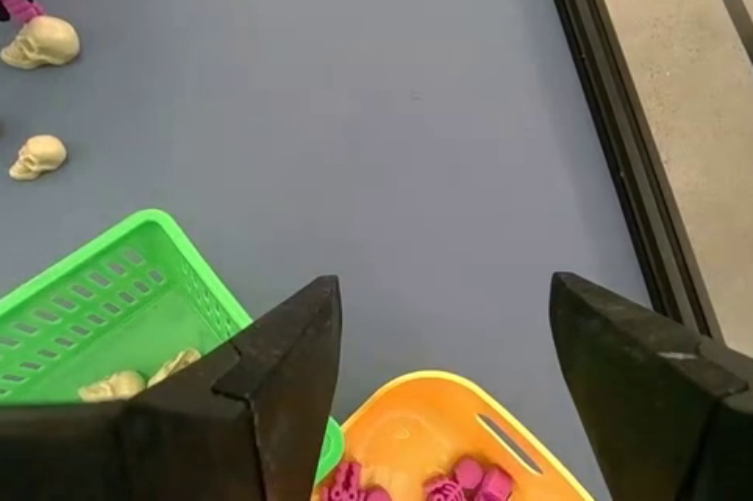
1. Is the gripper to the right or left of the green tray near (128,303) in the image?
Right
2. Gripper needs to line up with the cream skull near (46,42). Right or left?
Left
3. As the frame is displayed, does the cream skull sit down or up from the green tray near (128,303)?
Up
